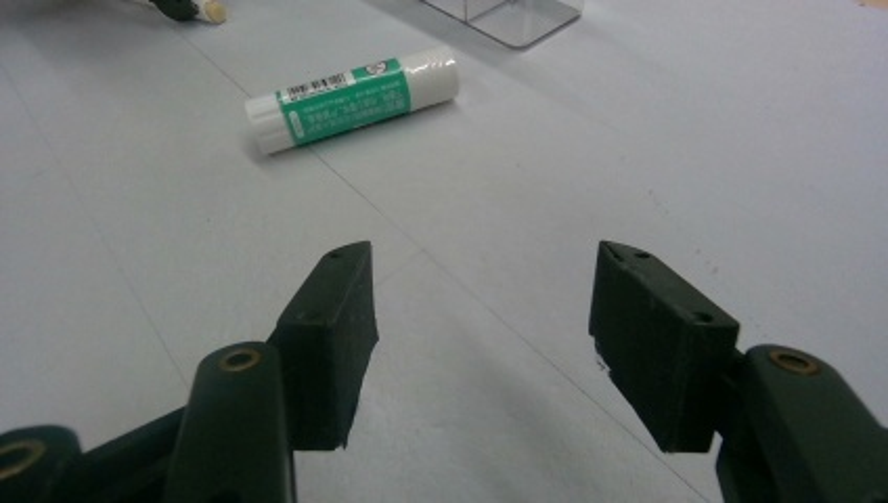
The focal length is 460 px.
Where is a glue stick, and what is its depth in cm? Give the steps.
Position in the image: (319, 110)
Edges: (253, 128), (456, 67)
Span in pixels = sqrt((456 - 253)^2 + (128 - 67)^2) = 212 px
Physical span ≈ 9.6 cm
Depth = focal length * physical span / span in pixels = 460 * 9.6 / 212 = 20.8 cm
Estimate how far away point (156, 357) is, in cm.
15.7
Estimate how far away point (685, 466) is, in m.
0.131
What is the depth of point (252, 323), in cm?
16.3
